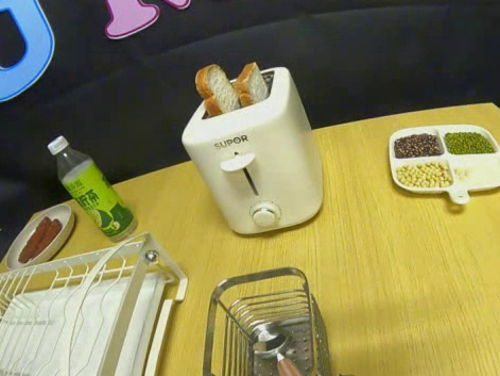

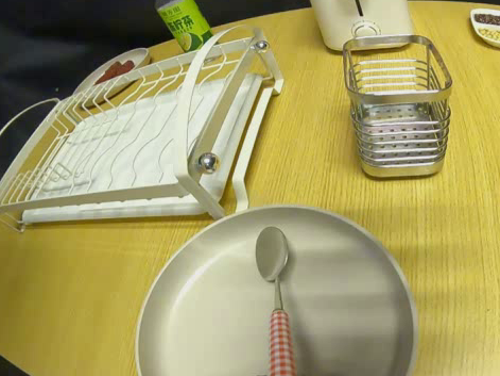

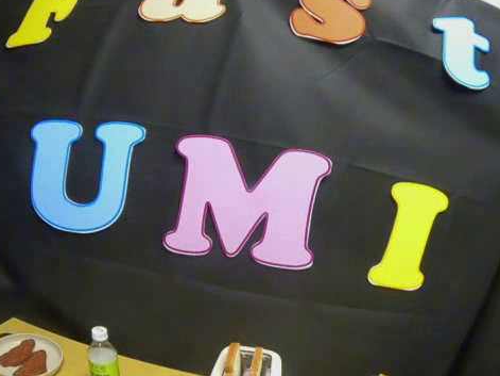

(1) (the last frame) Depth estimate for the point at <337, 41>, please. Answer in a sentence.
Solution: In camera coordinates, the point at <337, 41> has a depth of 0.782 m.
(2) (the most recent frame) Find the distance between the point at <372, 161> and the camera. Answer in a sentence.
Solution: Measured from the camera, the point at <372, 161> is 0.781 m away.
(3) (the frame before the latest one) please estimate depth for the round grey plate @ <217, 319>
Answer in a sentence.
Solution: The image puts the round grey plate @ <217, 319> at a depth of 0.242 m.
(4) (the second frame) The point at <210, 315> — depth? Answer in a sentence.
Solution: The point at <210, 315> is at a depth of 0.246 m.
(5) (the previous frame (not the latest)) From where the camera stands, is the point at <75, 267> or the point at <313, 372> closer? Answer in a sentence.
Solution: Weighing the point at <75, 267> against the point at <313, 372> for camera distance, the nearer is the point at <313, 372>.
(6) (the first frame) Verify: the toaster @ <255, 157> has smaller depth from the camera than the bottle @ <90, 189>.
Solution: Yes
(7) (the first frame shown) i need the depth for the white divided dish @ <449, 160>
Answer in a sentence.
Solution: The white divided dish @ <449, 160> lies at roughly 0.387 m from the camera.
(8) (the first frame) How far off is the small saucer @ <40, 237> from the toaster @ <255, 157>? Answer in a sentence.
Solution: Taking depth into account, the toaster @ <255, 157> and the small saucer @ <40, 237> are 0.567 m apart.
